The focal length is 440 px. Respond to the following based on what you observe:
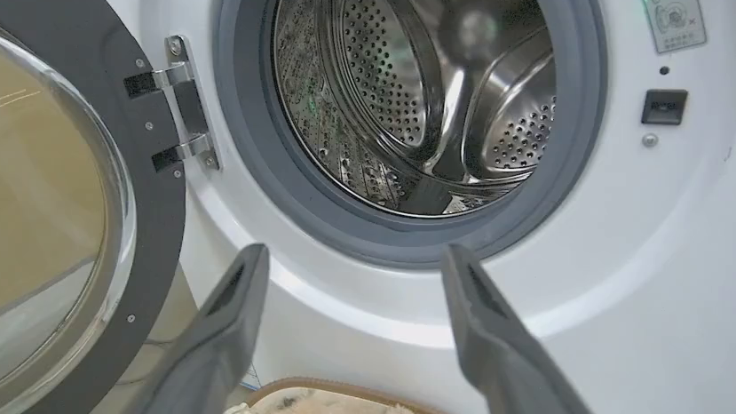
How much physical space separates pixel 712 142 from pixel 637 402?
225mm

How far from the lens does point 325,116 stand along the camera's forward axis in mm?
728

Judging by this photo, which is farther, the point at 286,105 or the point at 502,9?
the point at 502,9

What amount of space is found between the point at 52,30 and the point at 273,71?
0.646ft

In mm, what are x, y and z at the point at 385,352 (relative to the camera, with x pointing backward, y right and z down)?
(-470, 19, 161)

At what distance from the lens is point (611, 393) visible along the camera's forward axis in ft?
1.208

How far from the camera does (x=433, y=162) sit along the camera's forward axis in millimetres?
790

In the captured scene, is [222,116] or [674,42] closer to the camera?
[674,42]

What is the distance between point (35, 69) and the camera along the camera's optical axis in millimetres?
324

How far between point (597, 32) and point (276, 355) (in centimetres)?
50.9

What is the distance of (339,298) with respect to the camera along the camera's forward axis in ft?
1.600

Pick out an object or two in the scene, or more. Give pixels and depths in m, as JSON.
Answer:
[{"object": "drum", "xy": [421, 67], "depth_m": 0.708}]

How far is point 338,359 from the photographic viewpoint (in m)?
0.514

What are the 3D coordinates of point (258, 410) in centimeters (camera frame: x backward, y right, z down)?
(-50.0, -13.2, 24.7)

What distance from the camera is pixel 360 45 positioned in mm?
718

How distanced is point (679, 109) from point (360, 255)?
11.37 inches

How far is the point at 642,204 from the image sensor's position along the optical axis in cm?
30.8

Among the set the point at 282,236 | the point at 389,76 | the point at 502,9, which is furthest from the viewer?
the point at 389,76
